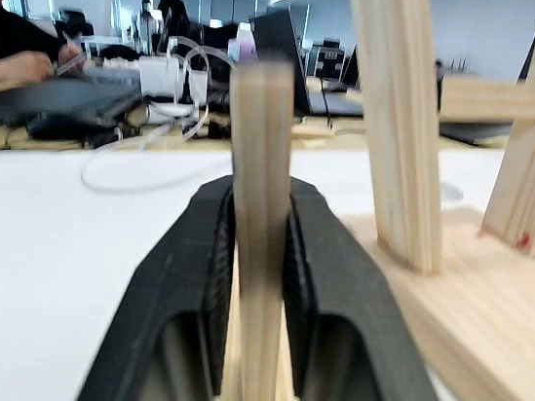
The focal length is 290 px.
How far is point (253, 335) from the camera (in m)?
0.088
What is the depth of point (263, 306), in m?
0.083
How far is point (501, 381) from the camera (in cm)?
11.7
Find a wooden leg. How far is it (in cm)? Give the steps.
Pixel: (263, 127)
Endpoints: (236, 230), (285, 230)
Span in pixels = 285 - 236 = 49 px
Physical span ~ 1.2 cm
Distance from the camera = focal length * physical span / span in pixels = 290 * 1.2 / 49 = 7.1 cm
